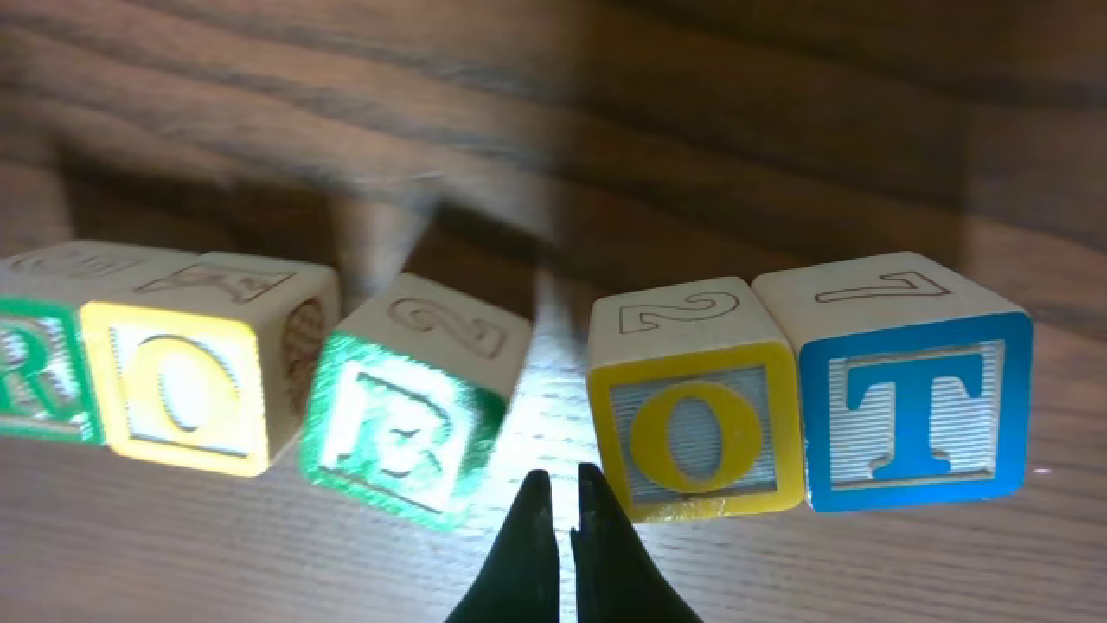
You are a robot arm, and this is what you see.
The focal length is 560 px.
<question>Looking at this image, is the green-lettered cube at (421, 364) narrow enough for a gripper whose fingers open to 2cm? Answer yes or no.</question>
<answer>No</answer>
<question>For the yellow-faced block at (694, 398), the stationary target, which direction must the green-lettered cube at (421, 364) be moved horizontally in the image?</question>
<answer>Right</answer>
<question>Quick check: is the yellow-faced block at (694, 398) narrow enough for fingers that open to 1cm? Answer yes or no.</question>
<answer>No</answer>
